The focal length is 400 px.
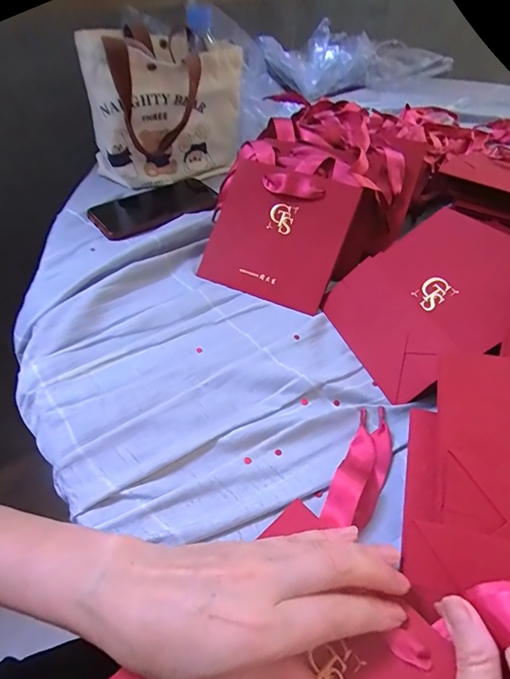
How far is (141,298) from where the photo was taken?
0.406 m

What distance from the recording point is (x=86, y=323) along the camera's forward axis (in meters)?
0.374

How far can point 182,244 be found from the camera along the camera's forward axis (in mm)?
449

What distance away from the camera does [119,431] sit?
0.303 meters

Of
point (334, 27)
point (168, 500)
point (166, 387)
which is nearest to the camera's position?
point (168, 500)

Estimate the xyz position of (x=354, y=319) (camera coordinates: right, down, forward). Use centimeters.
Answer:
(9.6, -1.9, 38.2)

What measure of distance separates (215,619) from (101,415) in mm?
178

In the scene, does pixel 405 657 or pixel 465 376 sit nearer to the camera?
pixel 405 657

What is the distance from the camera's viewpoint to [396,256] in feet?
1.289

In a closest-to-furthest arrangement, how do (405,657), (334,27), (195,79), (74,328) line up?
(405,657)
(74,328)
(195,79)
(334,27)

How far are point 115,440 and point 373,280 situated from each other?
273mm

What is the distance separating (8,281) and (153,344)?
0.275 metres

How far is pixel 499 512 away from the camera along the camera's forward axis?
0.231 meters

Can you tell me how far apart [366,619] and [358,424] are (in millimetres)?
143

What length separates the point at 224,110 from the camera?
56.5cm

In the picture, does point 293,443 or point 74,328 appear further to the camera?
point 74,328

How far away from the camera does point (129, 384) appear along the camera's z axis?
0.334 metres

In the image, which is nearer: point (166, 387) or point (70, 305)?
point (166, 387)

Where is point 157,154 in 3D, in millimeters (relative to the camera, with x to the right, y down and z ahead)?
(-133, -254, 545)

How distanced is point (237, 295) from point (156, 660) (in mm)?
307

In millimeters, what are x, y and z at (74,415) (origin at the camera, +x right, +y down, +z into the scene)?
(-140, 59, 308)

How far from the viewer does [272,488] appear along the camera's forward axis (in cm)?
28.1

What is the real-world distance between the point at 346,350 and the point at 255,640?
0.807ft
